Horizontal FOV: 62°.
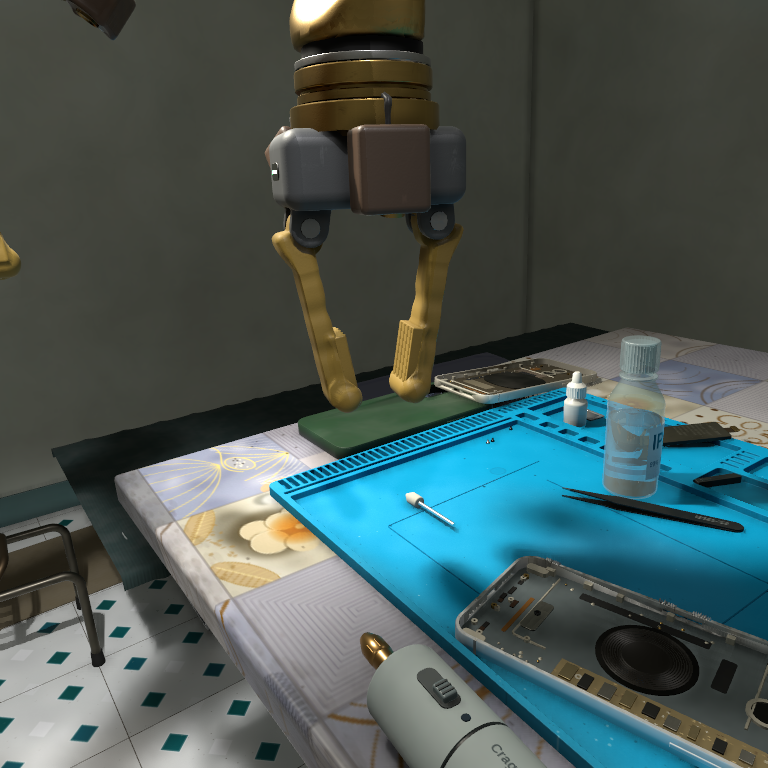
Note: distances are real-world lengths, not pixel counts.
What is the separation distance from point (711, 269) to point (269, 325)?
1.503 m

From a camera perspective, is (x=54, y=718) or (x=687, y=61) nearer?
(x=54, y=718)

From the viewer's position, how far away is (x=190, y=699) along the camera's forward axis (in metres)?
1.204

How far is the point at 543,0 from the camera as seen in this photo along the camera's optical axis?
8.032 feet

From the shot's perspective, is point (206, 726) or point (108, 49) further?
point (108, 49)

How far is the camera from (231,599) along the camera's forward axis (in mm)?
336

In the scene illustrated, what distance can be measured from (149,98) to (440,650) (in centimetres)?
190.9

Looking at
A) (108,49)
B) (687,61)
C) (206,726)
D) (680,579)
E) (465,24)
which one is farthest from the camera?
(465,24)

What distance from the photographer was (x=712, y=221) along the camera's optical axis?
2092mm

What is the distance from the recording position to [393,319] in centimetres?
247.1

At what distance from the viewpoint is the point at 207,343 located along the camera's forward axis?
2.074 metres

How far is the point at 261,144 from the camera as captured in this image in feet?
6.622

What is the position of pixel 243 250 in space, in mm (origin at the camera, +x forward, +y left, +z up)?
(2068, 457, 434)

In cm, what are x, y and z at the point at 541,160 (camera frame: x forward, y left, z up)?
(262.1, -64.9, 92.2)

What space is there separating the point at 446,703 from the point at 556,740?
0.052 metres

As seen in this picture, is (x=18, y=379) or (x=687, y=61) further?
(x=687, y=61)

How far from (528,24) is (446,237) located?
102.87 inches

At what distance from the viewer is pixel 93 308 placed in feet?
6.089

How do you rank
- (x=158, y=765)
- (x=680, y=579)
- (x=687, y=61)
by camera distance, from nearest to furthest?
(x=680, y=579) < (x=158, y=765) < (x=687, y=61)

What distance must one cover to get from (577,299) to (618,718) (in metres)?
2.525

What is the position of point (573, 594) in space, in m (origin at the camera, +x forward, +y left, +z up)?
(0.320, -0.095, -0.106)

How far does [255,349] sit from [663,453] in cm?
183.0

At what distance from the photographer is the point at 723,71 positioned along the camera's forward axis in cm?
196.5
